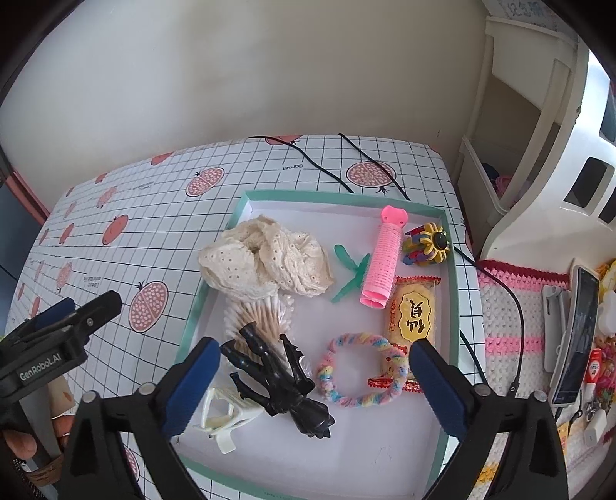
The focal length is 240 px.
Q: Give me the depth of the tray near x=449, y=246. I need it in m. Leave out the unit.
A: 0.202
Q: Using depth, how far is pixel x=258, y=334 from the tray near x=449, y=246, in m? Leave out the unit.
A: 0.190
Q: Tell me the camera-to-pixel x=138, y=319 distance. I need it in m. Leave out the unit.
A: 0.228
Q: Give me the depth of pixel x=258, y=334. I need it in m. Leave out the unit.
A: 0.162
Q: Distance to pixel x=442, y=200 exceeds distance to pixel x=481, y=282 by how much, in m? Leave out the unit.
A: 0.056
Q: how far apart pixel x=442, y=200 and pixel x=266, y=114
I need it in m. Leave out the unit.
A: 0.382
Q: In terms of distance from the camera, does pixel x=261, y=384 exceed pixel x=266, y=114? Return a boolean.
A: false
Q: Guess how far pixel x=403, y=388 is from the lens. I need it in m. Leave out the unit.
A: 0.164
